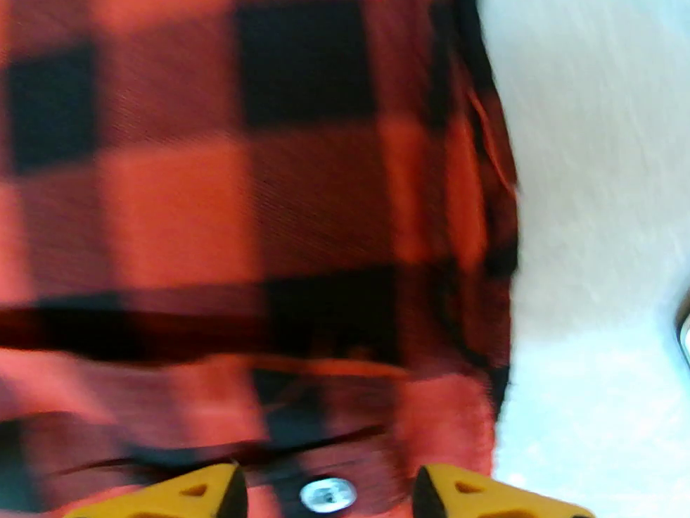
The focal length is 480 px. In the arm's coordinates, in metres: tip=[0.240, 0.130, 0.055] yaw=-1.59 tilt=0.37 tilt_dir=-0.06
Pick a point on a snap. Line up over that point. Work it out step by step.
Snap: pixel (326, 494)
Spot straight below the gripper: (317, 386)
Error right in the image ~ 0.003 m
Error up in the image ~ -0.039 m
Image right, in the arm's axes = (cos(yaw), sin(yaw)) = (cos(-1.59), sin(-1.59)) = (-0.019, -1.000)
Image up, in the arm's axes = (-sin(yaw), cos(yaw)) = (1.000, -0.019)
Move = error right * image right + error up * image up = 0.003 * (-0.019, -1.000) + (-0.039) * (1.000, -0.019) = (-0.039, -0.002) m
Target = tip + move = (0.240, 0.130) + (-0.039, -0.002) = (0.201, 0.128) m
Distance to move = sqrt((-0.039)**2 + (-0.002)**2) = 0.039 m
Lined up before moving (within 0.02 m)? 0.039 >= 0.02, so no
